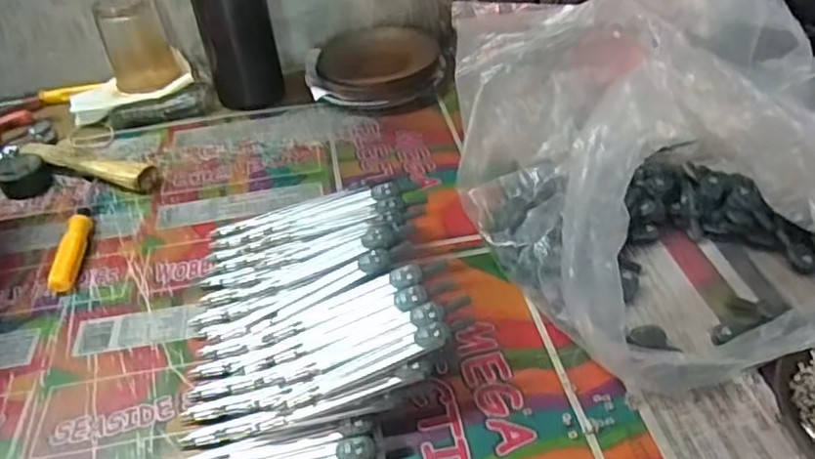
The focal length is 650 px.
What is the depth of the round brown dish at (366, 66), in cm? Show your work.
Edge pixels: (305, 70), (443, 63)
True size ~ 13.4 cm
Apparent size = sqrt((443 - 305)**2 + (70 - 63)**2) = 138 px
Depth = focal length * true size / apparent size = 650 * 13.4 / 138 = 63.1 cm
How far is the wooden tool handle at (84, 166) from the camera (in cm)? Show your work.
Edge pixels: (19, 151), (159, 181)
True size ~ 11.8 cm
Apparent size = sqrt((159 - 19)**2 + (181 - 151)**2) = 143 px
Depth = focal length * true size / apparent size = 650 * 11.8 / 143 = 53.6 cm
